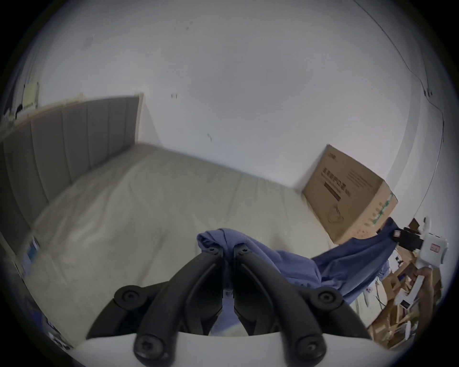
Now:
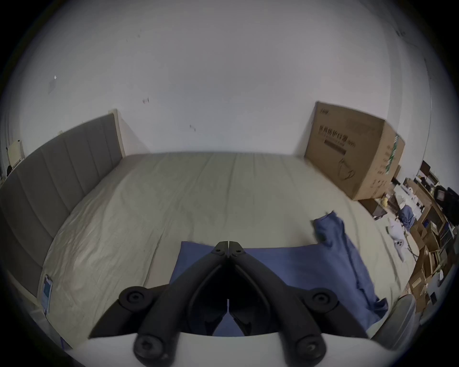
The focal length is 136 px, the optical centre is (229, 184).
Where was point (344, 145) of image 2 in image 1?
[341, 192]
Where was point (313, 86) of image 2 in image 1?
[329, 130]
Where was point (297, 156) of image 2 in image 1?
[296, 190]
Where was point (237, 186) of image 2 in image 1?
[238, 206]
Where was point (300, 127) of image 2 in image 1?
[306, 165]
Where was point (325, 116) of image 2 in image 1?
[331, 160]
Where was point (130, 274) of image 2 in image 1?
[129, 263]
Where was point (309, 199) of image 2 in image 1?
[297, 233]
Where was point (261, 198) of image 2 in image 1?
[256, 223]
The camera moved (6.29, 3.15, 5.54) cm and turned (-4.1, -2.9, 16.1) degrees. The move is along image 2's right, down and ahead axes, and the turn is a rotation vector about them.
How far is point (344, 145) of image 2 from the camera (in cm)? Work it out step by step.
Same point in image 1: (341, 192)
Lens distortion: too large to triangulate
Estimated depth ~ 62.0 cm
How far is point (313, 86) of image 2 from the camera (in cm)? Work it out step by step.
Same point in image 1: (329, 130)
Lens distortion: too large to triangulate
Estimated depth ~ 73.4 cm
